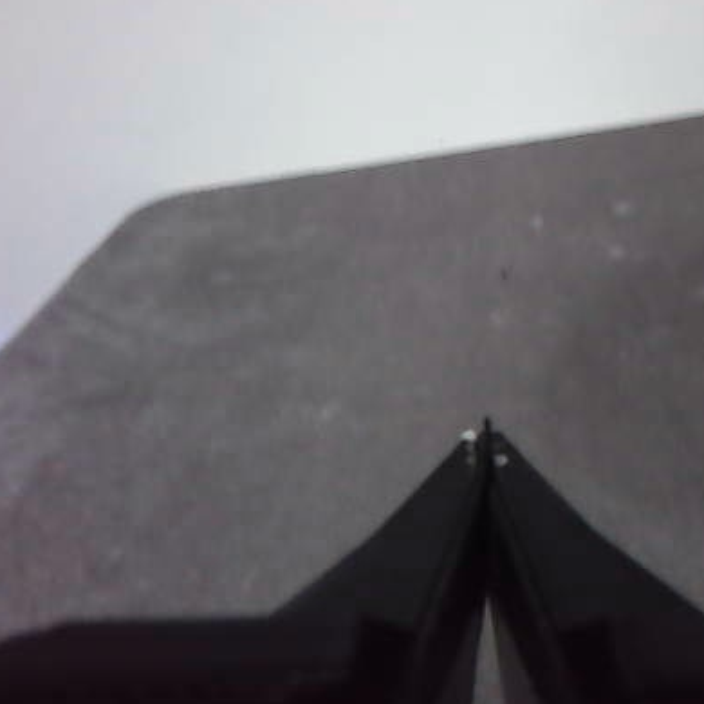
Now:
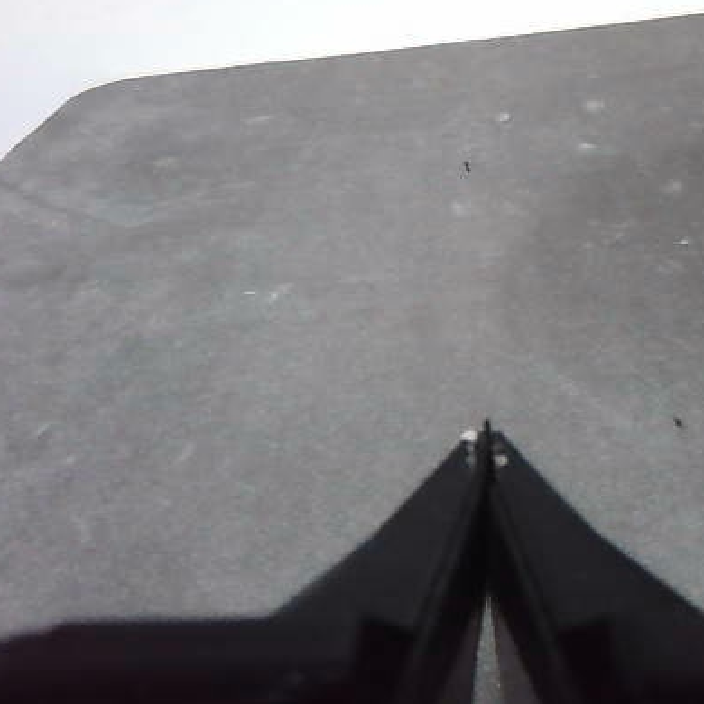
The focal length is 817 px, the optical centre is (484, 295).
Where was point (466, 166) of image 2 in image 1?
[503, 275]
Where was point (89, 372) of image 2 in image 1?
[158, 495]
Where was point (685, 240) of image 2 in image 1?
out of view
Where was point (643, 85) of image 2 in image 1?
[669, 187]
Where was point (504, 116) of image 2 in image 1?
[538, 222]
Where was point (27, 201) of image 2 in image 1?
[94, 320]
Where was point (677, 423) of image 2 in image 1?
out of view
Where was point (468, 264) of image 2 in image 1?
[509, 377]
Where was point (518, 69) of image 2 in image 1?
[549, 173]
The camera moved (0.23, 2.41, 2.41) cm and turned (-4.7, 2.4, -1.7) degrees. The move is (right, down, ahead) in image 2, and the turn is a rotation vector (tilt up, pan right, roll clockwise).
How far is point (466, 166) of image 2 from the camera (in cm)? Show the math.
In image 1: (503, 275)
Lens distortion: small
With the camera's turn undone = (503, 275) rotated by (4.7, -2.4, 1.7) degrees = (470, 208)
Disparity in y = 208 - 166 = 42 px
Pixels from centre = 208 - 295 = -87 px
Depth = (focal length · move down - pixels from centre · move ahead) / disparity = (817 · 2.41 - (-87) · 2.41) / 42 = (1968.97 - (-209.67)) / 42 = 2178.64 / 42 = 51.9 cm
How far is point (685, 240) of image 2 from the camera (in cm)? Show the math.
In image 1: out of view, so can't triangulate
Depth ≈ 41.8 cm
